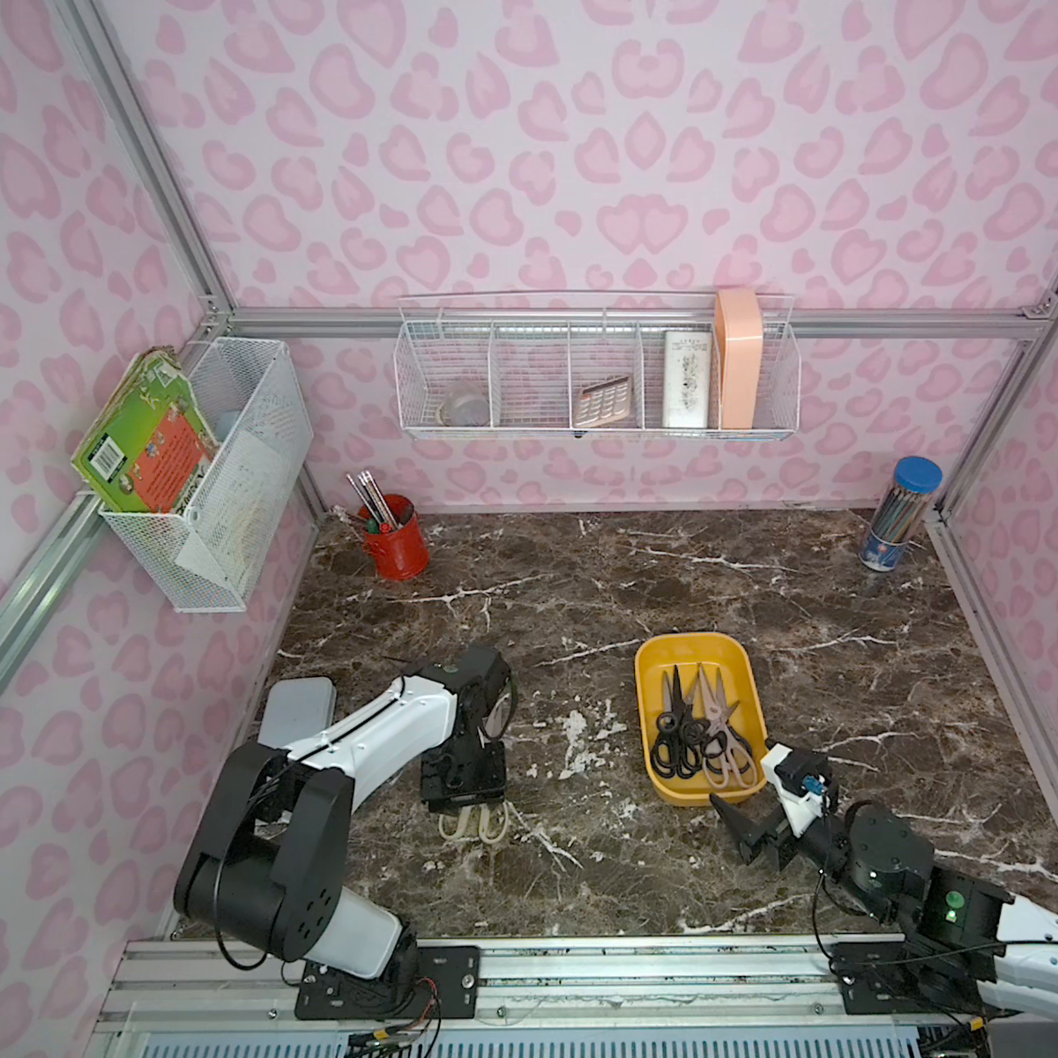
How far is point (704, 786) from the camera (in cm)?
88.1
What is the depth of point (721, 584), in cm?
112.4
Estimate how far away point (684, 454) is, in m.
1.193
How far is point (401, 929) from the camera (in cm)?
65.7
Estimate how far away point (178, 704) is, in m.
0.885
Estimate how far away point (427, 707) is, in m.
0.605
